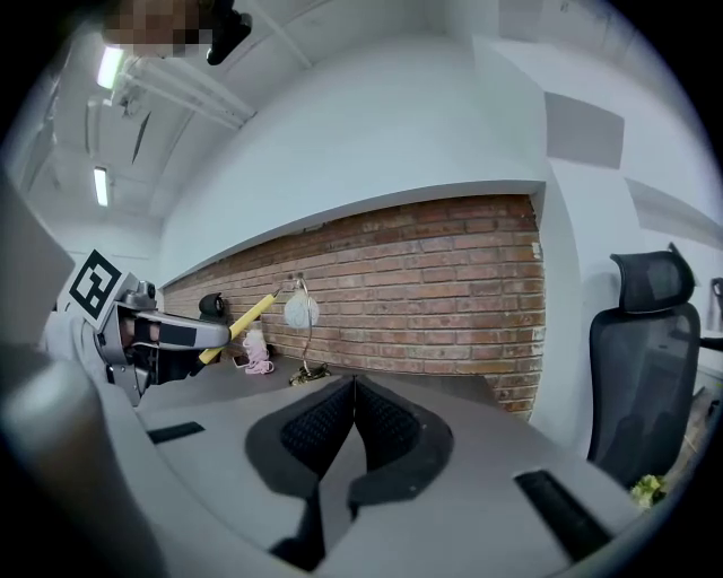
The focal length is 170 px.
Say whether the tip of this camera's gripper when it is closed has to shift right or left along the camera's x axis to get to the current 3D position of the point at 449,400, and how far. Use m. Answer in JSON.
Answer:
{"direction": "right", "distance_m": 0.270}

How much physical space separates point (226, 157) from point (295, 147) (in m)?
0.96

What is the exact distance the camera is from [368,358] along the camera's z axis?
2.279ft

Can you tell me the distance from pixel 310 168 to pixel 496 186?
747 mm

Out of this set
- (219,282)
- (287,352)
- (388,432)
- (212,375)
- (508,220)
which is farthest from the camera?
(219,282)

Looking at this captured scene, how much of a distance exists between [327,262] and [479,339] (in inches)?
27.90

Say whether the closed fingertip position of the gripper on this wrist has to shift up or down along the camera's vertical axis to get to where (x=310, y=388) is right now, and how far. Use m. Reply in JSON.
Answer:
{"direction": "down", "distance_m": 0.277}

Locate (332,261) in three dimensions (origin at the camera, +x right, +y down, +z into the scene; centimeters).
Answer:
(-12.1, -13.3, 77.1)

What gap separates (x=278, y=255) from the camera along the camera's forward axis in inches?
35.90

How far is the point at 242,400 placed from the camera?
0.43 m

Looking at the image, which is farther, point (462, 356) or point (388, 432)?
point (462, 356)

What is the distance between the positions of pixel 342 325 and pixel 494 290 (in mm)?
620

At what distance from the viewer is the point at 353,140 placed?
581 mm

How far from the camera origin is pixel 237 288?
3.541 ft

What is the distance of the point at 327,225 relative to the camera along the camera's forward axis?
786mm

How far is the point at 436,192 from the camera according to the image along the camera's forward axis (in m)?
0.51

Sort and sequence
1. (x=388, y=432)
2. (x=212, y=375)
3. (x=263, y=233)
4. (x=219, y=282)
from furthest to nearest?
(x=219, y=282) > (x=263, y=233) > (x=212, y=375) > (x=388, y=432)

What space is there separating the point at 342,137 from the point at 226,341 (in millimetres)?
855

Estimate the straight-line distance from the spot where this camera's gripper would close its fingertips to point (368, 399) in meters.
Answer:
0.02

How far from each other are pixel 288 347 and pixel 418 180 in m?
0.97

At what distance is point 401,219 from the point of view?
650 millimetres

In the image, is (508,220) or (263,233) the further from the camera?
(263,233)

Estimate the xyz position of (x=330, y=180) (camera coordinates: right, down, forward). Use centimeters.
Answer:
(-11.6, -44.9, 61.8)

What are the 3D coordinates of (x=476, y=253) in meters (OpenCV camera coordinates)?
(0.426, -0.135, 0.544)

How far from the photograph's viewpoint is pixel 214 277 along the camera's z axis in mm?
1256

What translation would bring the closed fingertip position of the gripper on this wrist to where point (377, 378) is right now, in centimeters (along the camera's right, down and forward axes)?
(7.8, 28.2, 49.6)

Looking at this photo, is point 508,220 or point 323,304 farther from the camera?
point 323,304
